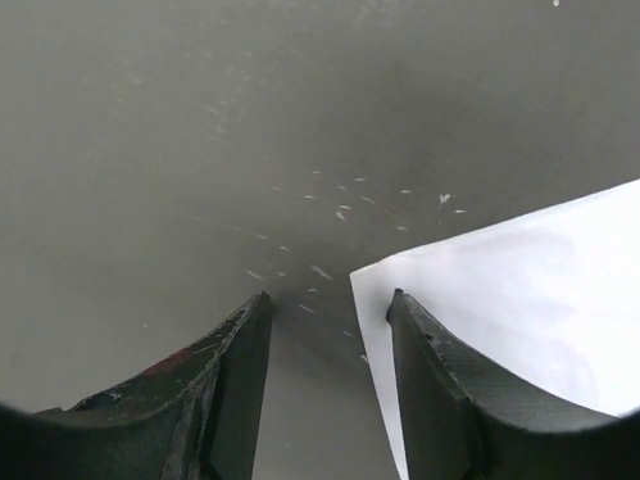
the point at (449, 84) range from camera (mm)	127
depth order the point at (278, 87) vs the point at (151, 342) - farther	point at (151, 342)
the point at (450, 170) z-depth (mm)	135
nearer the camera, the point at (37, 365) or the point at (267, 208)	point at (267, 208)
